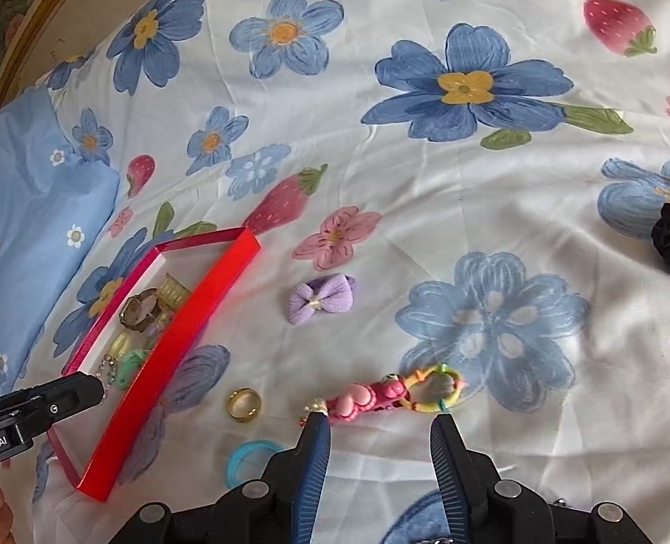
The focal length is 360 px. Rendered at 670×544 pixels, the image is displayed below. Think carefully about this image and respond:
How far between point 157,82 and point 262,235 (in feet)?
1.559

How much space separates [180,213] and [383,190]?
1.238ft

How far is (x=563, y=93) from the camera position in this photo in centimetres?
33.6

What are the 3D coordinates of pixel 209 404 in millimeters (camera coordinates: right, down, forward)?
(-87, 87, 219)

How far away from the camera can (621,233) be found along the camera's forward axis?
0.179 metres

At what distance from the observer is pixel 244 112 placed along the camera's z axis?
1.863ft

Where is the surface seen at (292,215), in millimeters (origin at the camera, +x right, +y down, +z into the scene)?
(-46, -62, 376)

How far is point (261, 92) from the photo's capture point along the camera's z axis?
0.542 m

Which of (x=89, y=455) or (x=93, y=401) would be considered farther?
(x=89, y=455)

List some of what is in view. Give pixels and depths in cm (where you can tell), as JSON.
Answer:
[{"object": "blue ring", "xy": [247, 463]}, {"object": "pink bead bracelet", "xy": [386, 393]}, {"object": "purple bow", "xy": [317, 299], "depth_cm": 24.0}, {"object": "gold ring", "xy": [245, 406]}, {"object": "box", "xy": [173, 350], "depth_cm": 27.4}]

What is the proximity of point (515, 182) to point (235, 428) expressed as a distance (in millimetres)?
275

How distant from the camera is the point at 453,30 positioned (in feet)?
1.366

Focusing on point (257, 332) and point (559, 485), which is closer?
point (559, 485)

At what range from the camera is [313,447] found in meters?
0.093

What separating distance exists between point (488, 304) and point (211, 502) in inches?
7.71

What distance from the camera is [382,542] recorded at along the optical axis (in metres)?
0.113

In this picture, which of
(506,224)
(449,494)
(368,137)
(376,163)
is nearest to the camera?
(449,494)

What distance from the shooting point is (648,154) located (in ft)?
0.745
